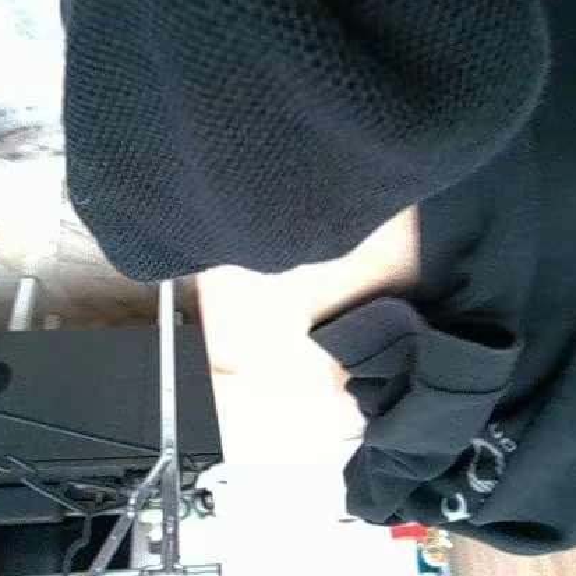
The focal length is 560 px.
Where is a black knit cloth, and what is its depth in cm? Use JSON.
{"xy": [289, 73], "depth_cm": 6.6}
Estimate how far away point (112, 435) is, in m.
1.24
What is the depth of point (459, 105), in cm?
6.9
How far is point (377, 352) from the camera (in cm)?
23.9
